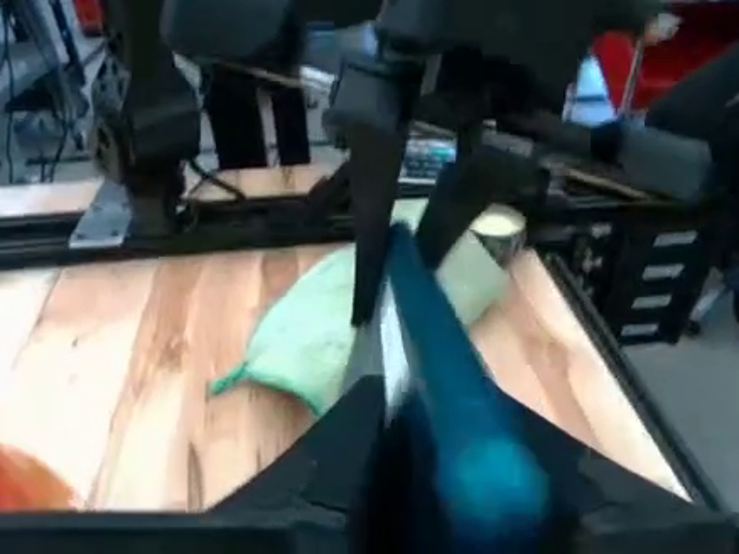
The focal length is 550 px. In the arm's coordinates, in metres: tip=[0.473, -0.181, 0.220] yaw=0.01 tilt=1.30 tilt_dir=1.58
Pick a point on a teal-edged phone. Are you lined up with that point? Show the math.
Teal-edged phone: pixel (451, 406)
Spot straight below the gripper: (429, 404)
Error right in the picture ≈ 0.000 m
Error up in the picture ≈ -0.023 m
Picture right, in the arm's axes = (cos(yaw), sin(yaw)) = (cos(0.01), sin(0.01)) = (1.000, 0.010)
Picture up, in the arm's axes = (-sin(yaw), cos(yaw)) = (-0.010, 1.000)
Move = error right × picture right + error up × picture up = 0.000 × (1.000, 0.010) + (-0.023) × (-0.010, 1.000) = (0.000, -0.023) m
Goal = tip + move = (0.473, -0.181) + (0.000, -0.023) = (0.473, -0.204) m
Distance to move = √(0.000² + (-0.023)²) = 0.023 m
Lined up (within 0.02 m)? 0.023 ≥ 0.02, so no
